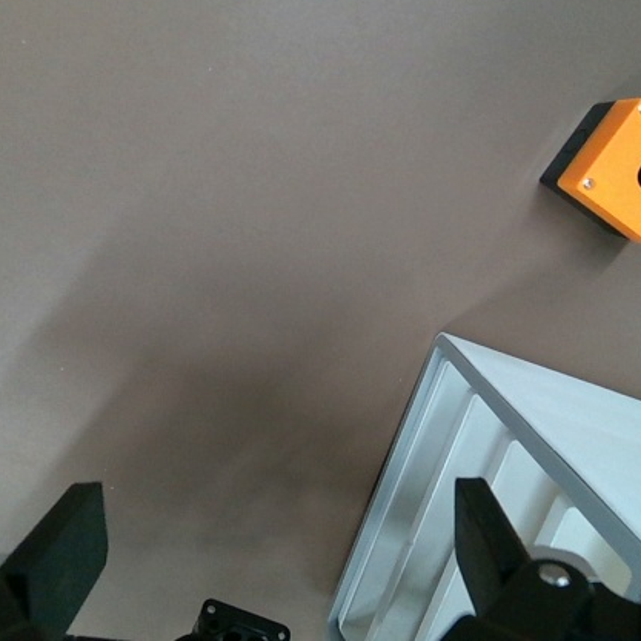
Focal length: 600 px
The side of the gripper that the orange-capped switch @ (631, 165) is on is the right.
